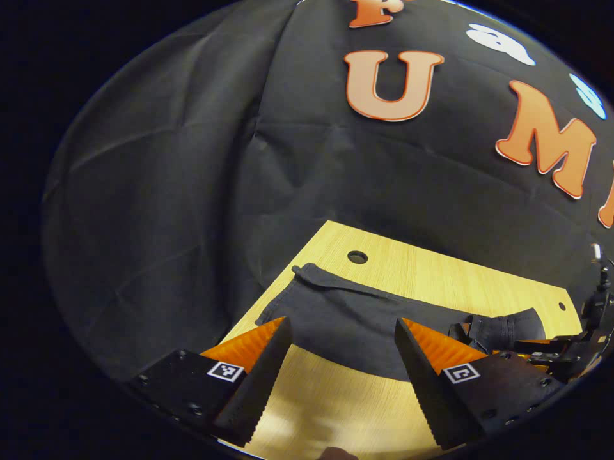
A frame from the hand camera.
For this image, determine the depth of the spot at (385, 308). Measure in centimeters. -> 37.7
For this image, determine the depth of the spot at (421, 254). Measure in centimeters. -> 55.3
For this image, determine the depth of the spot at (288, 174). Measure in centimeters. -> 68.0
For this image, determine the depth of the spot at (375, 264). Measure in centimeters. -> 50.9
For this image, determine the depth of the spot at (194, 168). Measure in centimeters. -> 50.6
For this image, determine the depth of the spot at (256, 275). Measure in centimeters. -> 88.1
